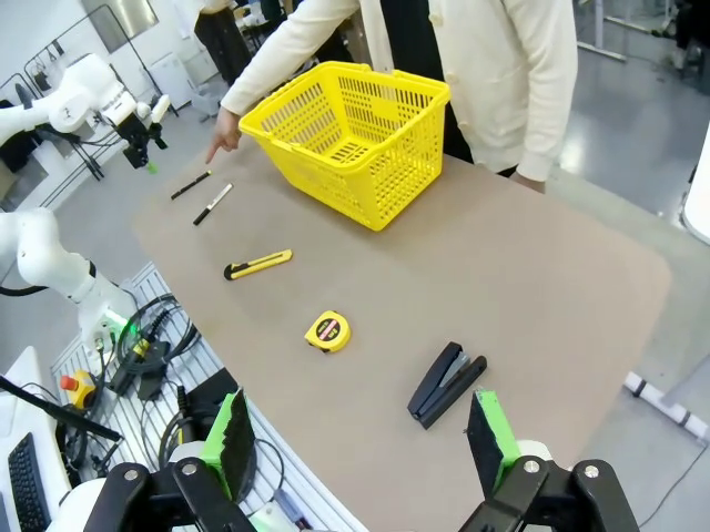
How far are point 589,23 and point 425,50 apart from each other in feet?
11.28

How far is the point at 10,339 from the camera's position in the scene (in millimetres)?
2467

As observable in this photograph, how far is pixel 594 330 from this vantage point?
19.75 inches

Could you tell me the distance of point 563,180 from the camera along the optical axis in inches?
72.68

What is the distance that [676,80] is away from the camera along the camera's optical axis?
2.10 m

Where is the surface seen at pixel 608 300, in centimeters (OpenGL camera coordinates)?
(37.8, -3.9, -51.8)

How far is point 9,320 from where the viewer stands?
2646mm

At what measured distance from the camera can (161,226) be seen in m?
0.95

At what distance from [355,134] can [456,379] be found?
2.016ft

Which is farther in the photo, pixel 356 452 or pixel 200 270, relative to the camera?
pixel 200 270

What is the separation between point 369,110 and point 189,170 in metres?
0.59

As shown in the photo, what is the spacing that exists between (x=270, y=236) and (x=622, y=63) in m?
3.17

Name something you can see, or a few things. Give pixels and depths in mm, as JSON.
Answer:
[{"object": "stapler", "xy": [446, 384], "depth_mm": 501}]

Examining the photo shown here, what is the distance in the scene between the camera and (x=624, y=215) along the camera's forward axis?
1623 mm

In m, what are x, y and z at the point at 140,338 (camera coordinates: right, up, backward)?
(-0.540, -0.160, -0.905)

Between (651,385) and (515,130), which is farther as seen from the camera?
(651,385)

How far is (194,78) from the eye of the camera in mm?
3842

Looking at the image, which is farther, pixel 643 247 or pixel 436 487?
pixel 643 247
